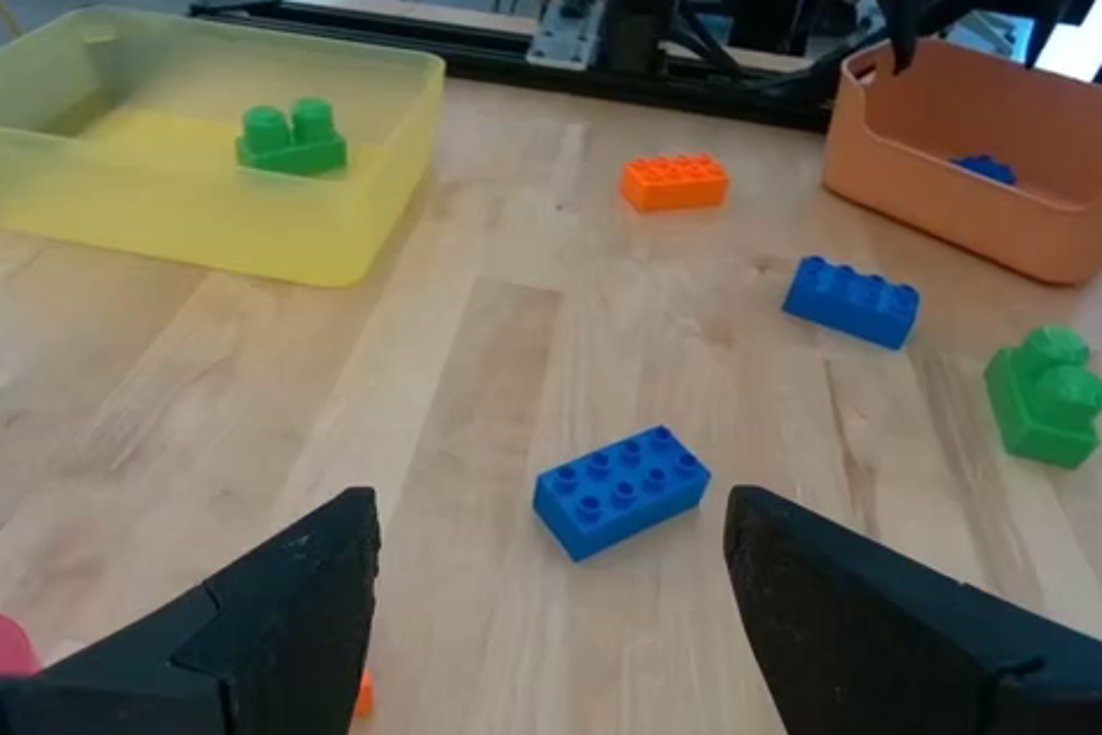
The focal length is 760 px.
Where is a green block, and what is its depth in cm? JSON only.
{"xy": [279, 148], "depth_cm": 47.4}
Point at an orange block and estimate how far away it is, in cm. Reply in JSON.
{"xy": [665, 181], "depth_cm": 48.2}
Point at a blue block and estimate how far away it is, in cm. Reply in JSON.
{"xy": [628, 485], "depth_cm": 29.4}
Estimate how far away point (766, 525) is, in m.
0.093
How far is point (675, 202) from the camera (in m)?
0.490
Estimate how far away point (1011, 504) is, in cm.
32.7
